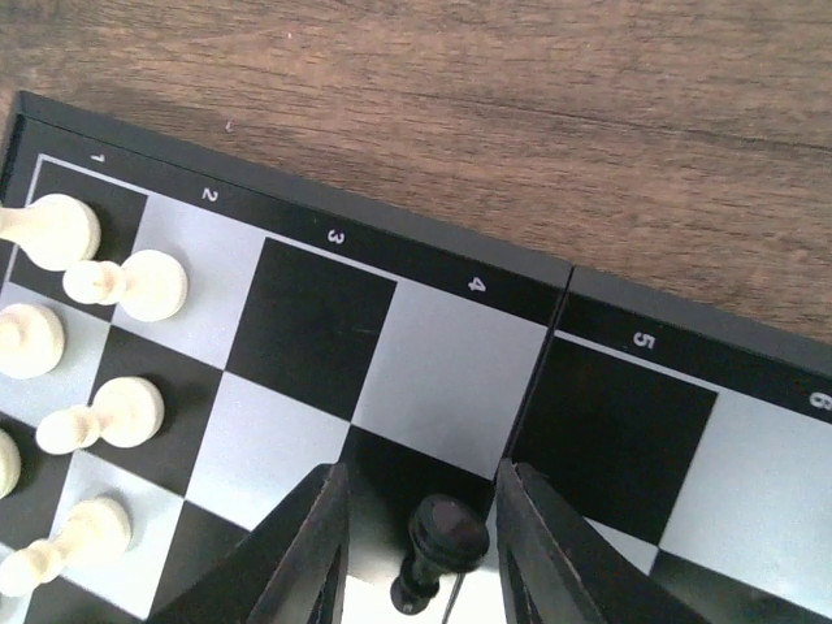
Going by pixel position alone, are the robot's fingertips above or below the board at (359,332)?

The robot's fingertips appear below the board at (359,332) in the camera image.

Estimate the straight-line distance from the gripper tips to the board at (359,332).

3.5 cm from the fingertips.

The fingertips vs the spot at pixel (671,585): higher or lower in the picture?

In the picture, the fingertips appear higher than the spot at pixel (671,585).

